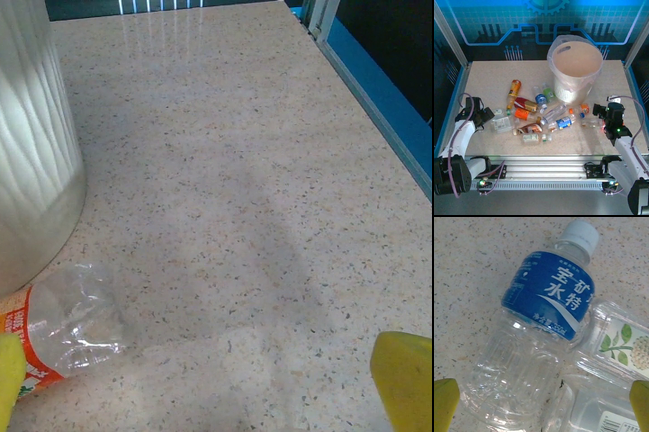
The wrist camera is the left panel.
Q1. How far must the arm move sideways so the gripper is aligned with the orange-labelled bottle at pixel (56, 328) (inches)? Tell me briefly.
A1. Looks like 2.8 inches left.

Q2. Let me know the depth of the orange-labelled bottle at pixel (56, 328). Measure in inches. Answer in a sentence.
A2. The orange-labelled bottle at pixel (56, 328) sits about 7.2 inches away.

